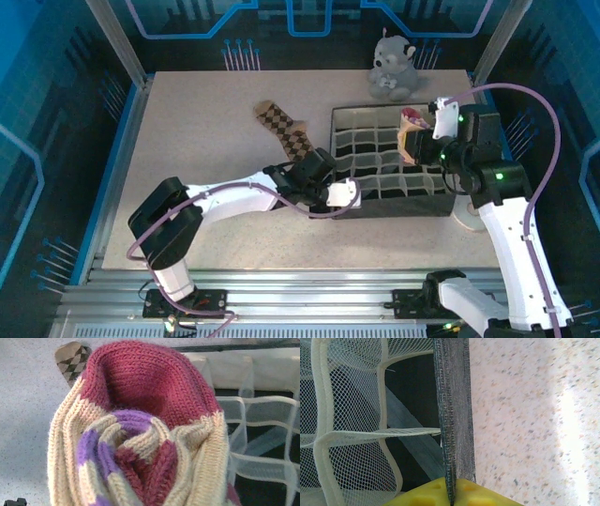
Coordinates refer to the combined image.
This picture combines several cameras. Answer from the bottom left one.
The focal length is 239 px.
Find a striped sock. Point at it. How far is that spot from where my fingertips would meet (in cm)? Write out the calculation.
Where the fingertips would meet: at (150, 503), depth ≈ 9.3 cm
Striped sock: at (140, 449), depth ≈ 7.2 cm
Ahead = object depth − fingertip depth = 7.2 − 9.3 = -2.1 cm
Right of the fingertips ≈ -0.3 cm
Down from the fingertips ≈ -2.4 cm
Total distance = √(ahead² + right² + down²) = √((-2.1)² + (-0.3)² + (-2.4)²) = 3.2 cm
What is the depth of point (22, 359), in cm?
64.7
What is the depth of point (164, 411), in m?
0.088
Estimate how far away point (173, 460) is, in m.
0.070
